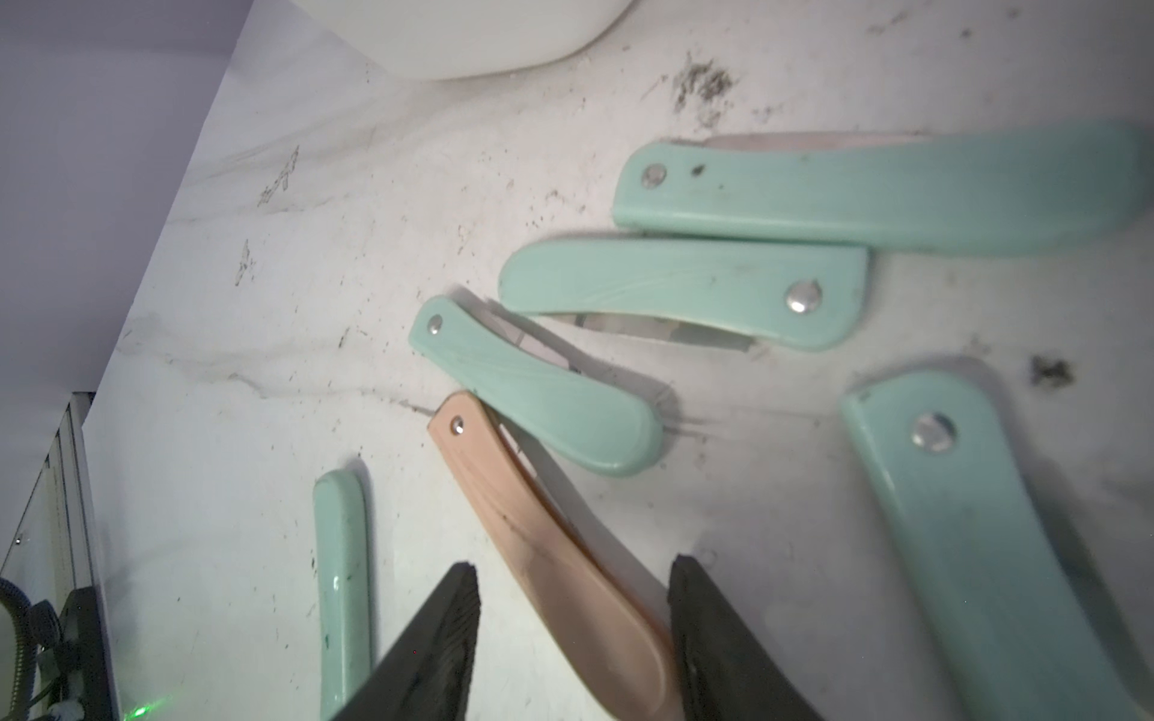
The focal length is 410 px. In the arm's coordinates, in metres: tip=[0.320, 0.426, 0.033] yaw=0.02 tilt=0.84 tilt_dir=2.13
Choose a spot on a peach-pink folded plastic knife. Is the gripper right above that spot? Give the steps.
Peach-pink folded plastic knife: pixel (546, 543)
Spot straight below the gripper: (583, 578)
Error right in the picture ≈ -0.011 m
Error up in the picture ≈ 0.007 m
Picture right, in the arm's axes = (cos(yaw), sin(yaw)) = (cos(0.02), sin(0.02)) = (1.000, 0.020)
Picture up, in the arm's axes = (-sin(yaw), cos(yaw)) = (-0.020, 1.000)
Move = error right * picture right + error up * picture up = -0.011 * (1.000, 0.020) + 0.007 * (-0.020, 1.000) = (-0.011, 0.007) m
New position = tip + move = (0.320, 0.426) + (-0.011, 0.007) = (0.309, 0.433) m
Length of the move = sqrt((-0.011)^2 + 0.007^2) = 0.013 m
Lined up (within 0.02 m)? 0.013 < 0.02, so yes
